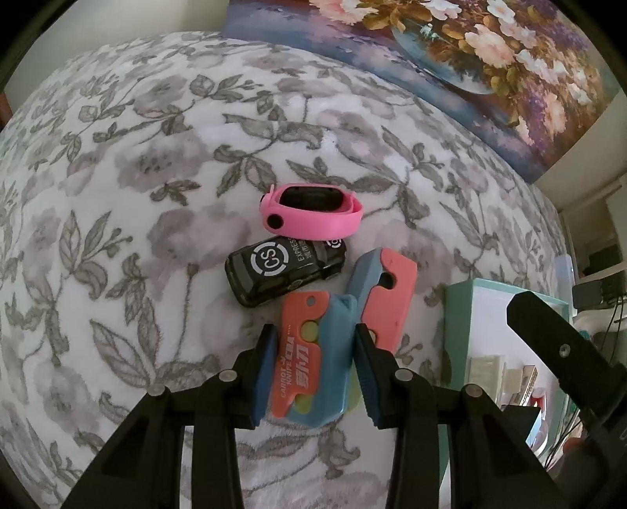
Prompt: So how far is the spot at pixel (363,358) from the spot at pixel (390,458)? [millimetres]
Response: About 114 millimetres apart.

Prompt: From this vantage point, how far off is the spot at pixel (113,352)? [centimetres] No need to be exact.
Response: Its depth is about 10 centimetres.

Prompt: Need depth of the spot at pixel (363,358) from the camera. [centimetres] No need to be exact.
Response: It's roughly 9 centimetres from the lens.

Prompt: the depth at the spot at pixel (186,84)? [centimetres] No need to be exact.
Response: I'd say 17 centimetres.

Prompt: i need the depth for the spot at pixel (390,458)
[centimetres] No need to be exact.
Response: Its depth is about 13 centimetres.

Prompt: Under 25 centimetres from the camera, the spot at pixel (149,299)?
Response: Yes

